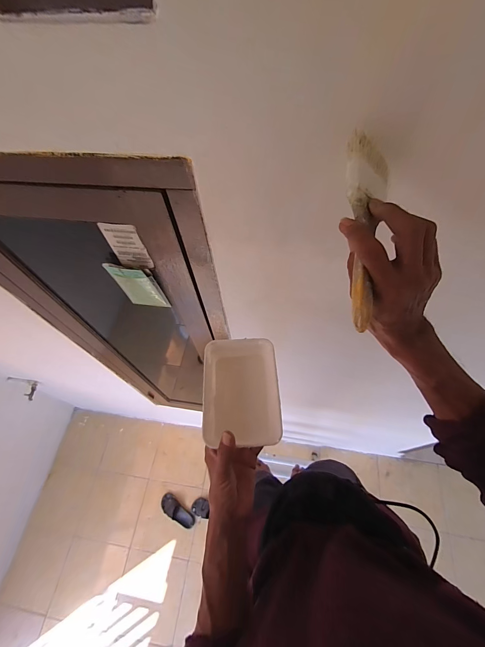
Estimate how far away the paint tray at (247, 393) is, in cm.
46.1
